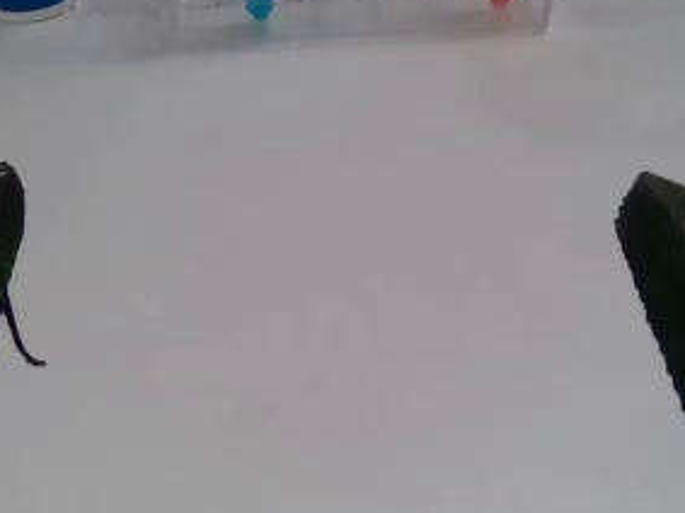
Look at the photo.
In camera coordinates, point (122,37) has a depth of 480 mm.
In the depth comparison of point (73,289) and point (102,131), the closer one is point (73,289).
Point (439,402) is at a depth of 278 mm.
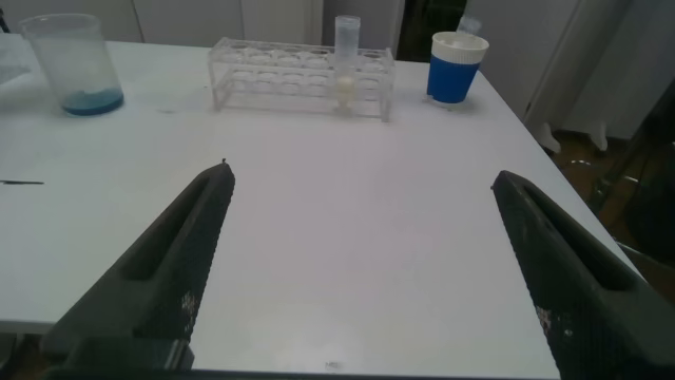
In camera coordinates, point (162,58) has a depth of 597 mm.
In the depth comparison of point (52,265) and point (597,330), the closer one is point (597,330).
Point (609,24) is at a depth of 1469 mm.
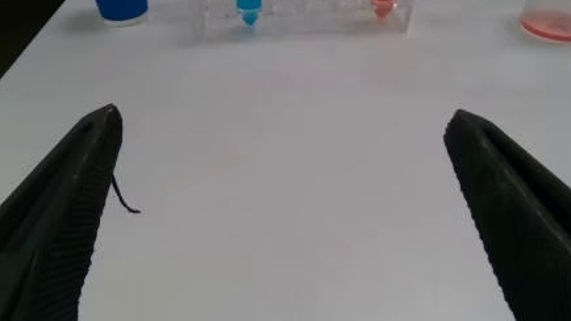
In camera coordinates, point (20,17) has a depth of 2272 mm.
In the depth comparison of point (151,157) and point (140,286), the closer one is point (140,286).
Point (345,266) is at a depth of 260 mm.
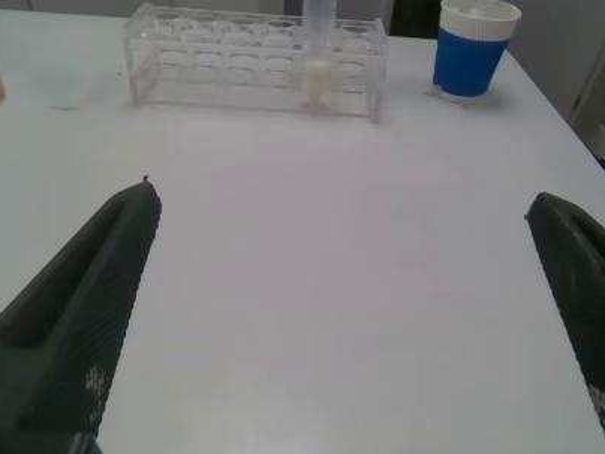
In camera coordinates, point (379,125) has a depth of 466 mm.
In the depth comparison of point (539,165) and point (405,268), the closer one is point (405,268).
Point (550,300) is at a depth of 305 mm.
